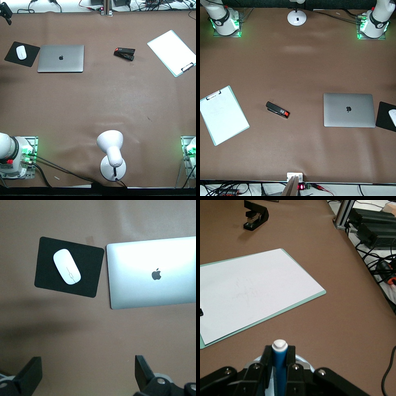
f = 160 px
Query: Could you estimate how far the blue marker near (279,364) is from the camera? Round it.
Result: Roughly 15 centimeters.
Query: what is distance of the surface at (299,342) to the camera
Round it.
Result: It's roughly 30 centimeters from the lens.
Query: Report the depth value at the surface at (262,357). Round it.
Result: Estimated at 13 centimeters.
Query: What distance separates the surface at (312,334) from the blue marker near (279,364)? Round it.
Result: Roughly 18 centimeters in a straight line.
